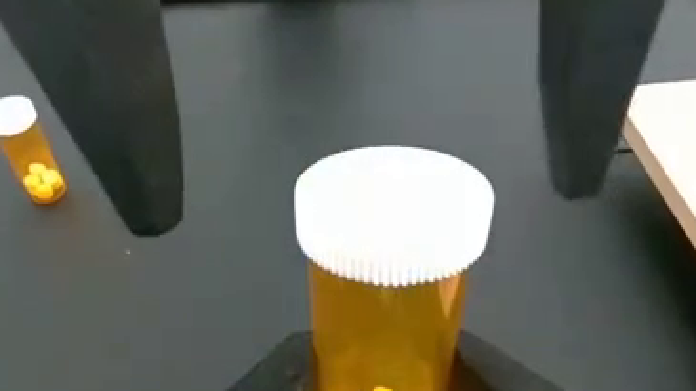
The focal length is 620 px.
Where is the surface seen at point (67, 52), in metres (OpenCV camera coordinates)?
(-0.034, -0.017, 0.074)

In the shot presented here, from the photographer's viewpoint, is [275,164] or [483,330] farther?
[275,164]

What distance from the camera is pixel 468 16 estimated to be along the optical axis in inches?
19.91

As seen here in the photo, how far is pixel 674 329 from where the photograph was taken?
1.008 feet

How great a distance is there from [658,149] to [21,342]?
13.39 inches

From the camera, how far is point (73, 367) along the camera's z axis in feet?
0.94

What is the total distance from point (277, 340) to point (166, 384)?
0.186ft

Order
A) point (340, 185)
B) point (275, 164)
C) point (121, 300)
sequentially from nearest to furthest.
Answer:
point (340, 185) → point (121, 300) → point (275, 164)

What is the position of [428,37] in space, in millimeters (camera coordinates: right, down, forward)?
(60, -119, 487)

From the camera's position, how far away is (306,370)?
84 mm

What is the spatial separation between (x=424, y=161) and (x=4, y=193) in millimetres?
349

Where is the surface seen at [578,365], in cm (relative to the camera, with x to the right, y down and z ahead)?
(10.9, 8.1, 29.3)

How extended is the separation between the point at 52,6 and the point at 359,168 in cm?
4.8

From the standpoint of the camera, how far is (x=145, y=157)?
8.2cm

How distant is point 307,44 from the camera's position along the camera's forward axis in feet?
1.57

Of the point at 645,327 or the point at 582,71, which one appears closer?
the point at 582,71

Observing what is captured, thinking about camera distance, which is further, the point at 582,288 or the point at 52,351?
the point at 582,288

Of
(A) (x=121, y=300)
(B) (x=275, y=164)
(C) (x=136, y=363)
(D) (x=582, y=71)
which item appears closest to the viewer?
(D) (x=582, y=71)

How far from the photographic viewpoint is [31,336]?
0.980 feet

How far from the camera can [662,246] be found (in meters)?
0.34

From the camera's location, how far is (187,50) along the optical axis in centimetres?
47.4

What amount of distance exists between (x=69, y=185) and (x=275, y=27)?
209 mm

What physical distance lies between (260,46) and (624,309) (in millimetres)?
313
